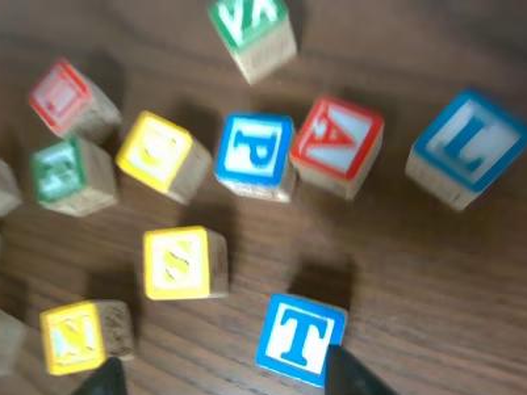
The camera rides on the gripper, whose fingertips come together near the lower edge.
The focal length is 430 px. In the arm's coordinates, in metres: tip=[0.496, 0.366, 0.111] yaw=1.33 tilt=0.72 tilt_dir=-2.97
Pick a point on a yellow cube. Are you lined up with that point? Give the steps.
Yellow cube: pixel (184, 251)
Going straight down, the gripper lands at: (282, 363)
Gap right in the picture ≈ -0.042 m
Gap up in the picture ≈ 0.047 m
Picture right, in the arm's axes = (cos(yaw), sin(yaw)) = (cos(1.33), sin(1.33)) = (0.238, 0.971)
Picture up, in the arm's axes = (-sin(yaw), cos(yaw)) = (-0.971, 0.238)
Move = gap right * picture right + gap up * picture up = -0.042 * (0.238, 0.971) + 0.047 * (-0.971, 0.238) = (-0.056, -0.030) m
New position = tip + move = (0.496, 0.366) + (-0.056, -0.030) = (0.440, 0.336) m
Distance to move = sqrt((-0.056)^2 + (-0.030)^2) = 0.064 m
Lined up (within 0.02 m)? 0.064 >= 0.02, so no
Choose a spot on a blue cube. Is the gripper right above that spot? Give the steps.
Blue cube: pixel (468, 146)
Going straight down, the gripper lands at: (282, 363)
Gap right in the picture ≈ 0.074 m
Gap up in the picture ≈ 0.080 m
Picture right, in the arm's axes = (cos(yaw), sin(yaw)) = (cos(1.33), sin(1.33)) = (0.238, 0.971)
Picture up, in the arm's axes = (-sin(yaw), cos(yaw)) = (-0.971, 0.238)
Move = gap right * picture right + gap up * picture up = 0.074 * (0.238, 0.971) + 0.080 * (-0.971, 0.238) = (-0.060, 0.091) m
New position = tip + move = (0.496, 0.366) + (-0.060, 0.091) = (0.436, 0.457) m
Distance to move = sqrt((-0.060)^2 + 0.091^2) = 0.109 m
Lined up (within 0.02 m)? 0.109 >= 0.02, so no
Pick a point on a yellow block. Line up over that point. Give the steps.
Yellow block: pixel (158, 142)
Going straight down, the gripper lands at: (282, 363)
Gap right in the picture ≈ -0.054 m
Gap up in the picture ≈ 0.100 m
Picture right, in the arm's axes = (cos(yaw), sin(yaw)) = (cos(1.33), sin(1.33)) = (0.238, 0.971)
Picture up, in the arm's axes = (-sin(yaw), cos(yaw)) = (-0.971, 0.238)
Move = gap right * picture right + gap up * picture up = -0.054 * (0.238, 0.971) + 0.100 * (-0.971, 0.238) = (-0.110, -0.029) m
New position = tip + move = (0.496, 0.366) + (-0.110, -0.029) = (0.386, 0.337) m
Distance to move = sqrt((-0.110)^2 + (-0.029)^2) = 0.114 m
Lined up already (within 0.02 m)? 0.114 >= 0.02, so no
